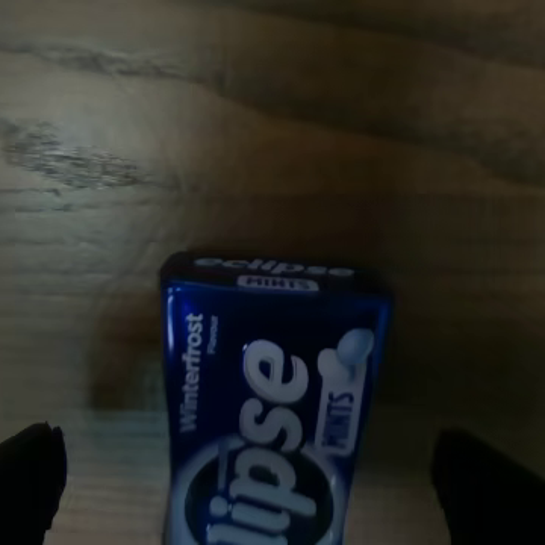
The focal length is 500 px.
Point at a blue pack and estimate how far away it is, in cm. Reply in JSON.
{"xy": [276, 324], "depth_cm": 8.0}
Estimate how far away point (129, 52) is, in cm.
9.0
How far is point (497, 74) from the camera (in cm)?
9.0
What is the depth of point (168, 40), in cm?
8.9
